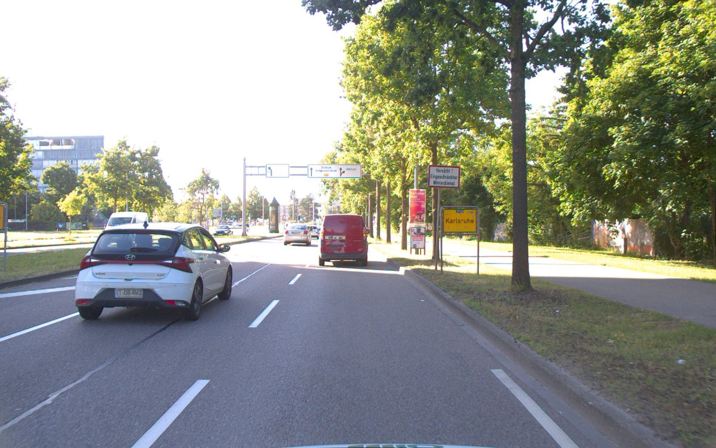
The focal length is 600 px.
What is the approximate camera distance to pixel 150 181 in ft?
226

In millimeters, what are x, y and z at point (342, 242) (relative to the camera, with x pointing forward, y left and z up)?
(20466, 709, -710)

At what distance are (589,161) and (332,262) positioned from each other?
12.8 meters

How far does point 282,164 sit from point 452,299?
46.1 metres

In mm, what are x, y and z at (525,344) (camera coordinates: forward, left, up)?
(6815, -1834, -1339)

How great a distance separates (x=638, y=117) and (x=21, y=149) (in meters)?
38.6

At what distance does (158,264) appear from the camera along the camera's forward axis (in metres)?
8.11

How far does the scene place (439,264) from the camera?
759 inches

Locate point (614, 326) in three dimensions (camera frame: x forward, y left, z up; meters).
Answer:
(8.15, -3.39, -1.36)

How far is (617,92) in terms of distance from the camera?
21.4 meters

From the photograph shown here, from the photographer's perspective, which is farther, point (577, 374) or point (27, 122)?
point (27, 122)

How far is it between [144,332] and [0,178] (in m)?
37.4

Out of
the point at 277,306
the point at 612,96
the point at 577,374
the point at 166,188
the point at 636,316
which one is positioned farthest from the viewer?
the point at 166,188

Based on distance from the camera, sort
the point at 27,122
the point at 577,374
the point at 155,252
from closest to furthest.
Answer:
the point at 577,374 → the point at 155,252 → the point at 27,122

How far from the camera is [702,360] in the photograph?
6154 millimetres

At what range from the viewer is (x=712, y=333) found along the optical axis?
7.41 m

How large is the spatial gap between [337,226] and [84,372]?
14.6 meters

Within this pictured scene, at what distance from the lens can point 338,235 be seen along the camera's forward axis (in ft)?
67.2

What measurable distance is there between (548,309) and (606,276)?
5.95m

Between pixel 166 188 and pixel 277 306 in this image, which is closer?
pixel 277 306

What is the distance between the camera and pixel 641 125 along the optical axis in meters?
20.3

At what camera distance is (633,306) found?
32.0 feet

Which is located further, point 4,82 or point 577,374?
point 4,82
